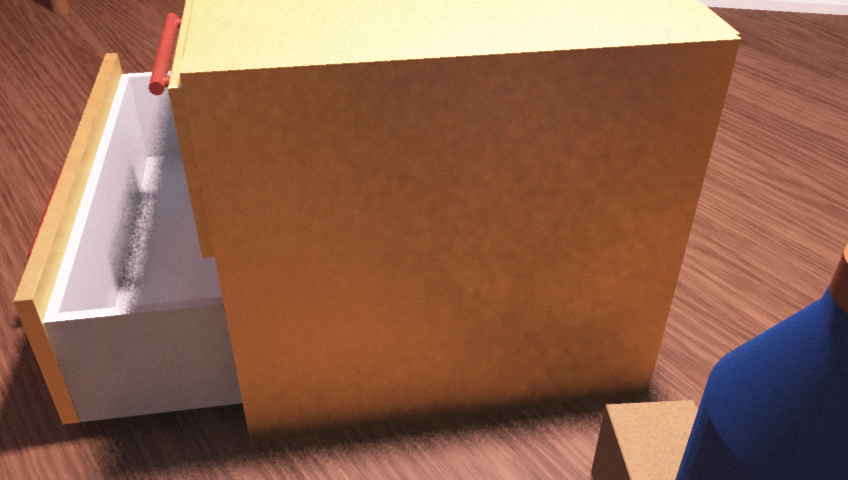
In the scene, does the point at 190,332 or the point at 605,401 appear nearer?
the point at 190,332

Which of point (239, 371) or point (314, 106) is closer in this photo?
point (314, 106)

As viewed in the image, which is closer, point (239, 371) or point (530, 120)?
point (530, 120)

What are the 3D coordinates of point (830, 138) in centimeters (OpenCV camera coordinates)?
(49.6, -12.4, 96.5)

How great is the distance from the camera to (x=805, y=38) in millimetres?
1211

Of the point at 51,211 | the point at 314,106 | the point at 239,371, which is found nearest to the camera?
the point at 314,106

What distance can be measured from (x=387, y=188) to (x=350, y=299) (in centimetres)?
8.9

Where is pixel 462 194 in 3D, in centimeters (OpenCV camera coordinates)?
(2.4, -2.8, 48.7)

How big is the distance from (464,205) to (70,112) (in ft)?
2.326

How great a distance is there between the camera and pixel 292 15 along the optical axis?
18.79 inches

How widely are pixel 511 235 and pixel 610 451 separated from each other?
0.521 ft

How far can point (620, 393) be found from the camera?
2.059ft

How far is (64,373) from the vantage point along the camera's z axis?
1.817ft

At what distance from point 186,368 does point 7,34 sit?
0.876 m

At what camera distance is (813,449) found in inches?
11.10

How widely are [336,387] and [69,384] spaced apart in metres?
0.189

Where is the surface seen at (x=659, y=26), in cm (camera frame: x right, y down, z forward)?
(14.0, -12.7, 46.8)

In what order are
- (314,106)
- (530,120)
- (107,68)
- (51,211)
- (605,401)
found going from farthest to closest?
(107,68) → (605,401) → (51,211) → (530,120) → (314,106)

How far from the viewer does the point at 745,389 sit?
0.304m

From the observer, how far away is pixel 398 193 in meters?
0.478

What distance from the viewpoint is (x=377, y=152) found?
1.506 ft

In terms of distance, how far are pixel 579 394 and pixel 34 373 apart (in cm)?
44.0

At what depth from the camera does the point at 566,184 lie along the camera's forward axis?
495 mm
